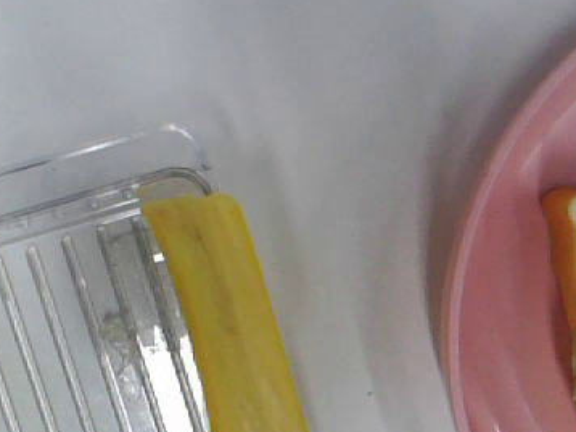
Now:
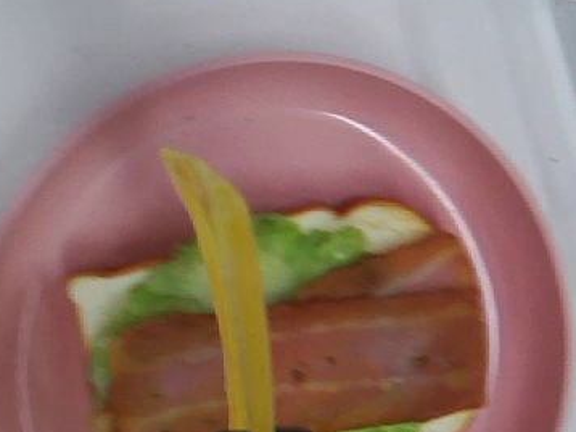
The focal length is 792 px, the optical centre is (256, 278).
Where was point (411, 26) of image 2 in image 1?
out of view
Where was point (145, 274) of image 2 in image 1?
out of view
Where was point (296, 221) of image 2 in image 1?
out of view
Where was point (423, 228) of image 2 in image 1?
out of view
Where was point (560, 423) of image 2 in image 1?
out of view
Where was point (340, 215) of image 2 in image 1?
out of view
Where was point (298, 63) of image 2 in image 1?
out of view
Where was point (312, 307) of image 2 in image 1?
out of view
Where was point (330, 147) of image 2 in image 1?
out of view
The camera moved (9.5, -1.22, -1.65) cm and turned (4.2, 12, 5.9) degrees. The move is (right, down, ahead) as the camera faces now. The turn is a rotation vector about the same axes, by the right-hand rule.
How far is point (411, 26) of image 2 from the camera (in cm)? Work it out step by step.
Same point in image 1: out of view, so can't triangulate
Estimated depth ≈ 30.0 cm
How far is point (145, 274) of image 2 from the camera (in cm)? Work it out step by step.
Same point in image 1: out of view, so can't triangulate
Estimated depth ≈ 25.3 cm
